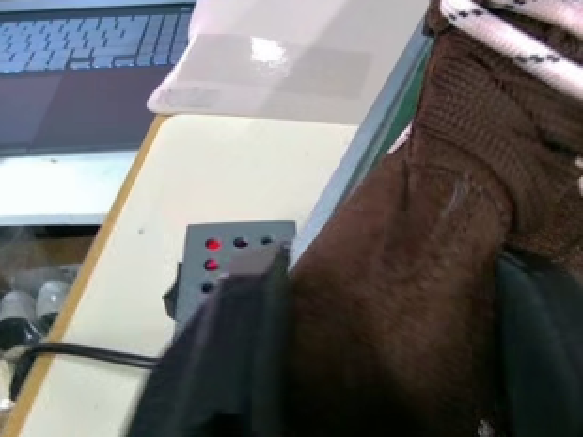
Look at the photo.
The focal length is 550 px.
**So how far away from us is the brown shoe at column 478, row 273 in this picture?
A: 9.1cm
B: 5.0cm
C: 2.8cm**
A

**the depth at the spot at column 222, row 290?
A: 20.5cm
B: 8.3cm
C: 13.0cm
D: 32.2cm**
B

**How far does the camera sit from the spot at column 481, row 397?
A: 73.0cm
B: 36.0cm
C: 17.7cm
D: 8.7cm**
D

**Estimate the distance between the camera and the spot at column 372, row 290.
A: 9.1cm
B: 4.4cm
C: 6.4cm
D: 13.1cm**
A

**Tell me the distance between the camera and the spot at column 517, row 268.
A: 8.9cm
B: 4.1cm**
A

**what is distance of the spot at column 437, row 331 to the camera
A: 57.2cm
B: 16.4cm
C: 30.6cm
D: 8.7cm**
D

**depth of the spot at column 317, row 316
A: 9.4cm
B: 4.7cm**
A

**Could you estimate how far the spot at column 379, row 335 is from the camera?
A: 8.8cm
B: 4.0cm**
A

